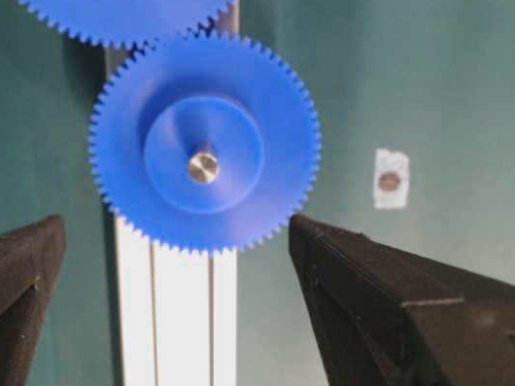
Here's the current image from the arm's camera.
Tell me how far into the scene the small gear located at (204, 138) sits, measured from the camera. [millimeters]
257
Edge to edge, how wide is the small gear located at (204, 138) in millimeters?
100
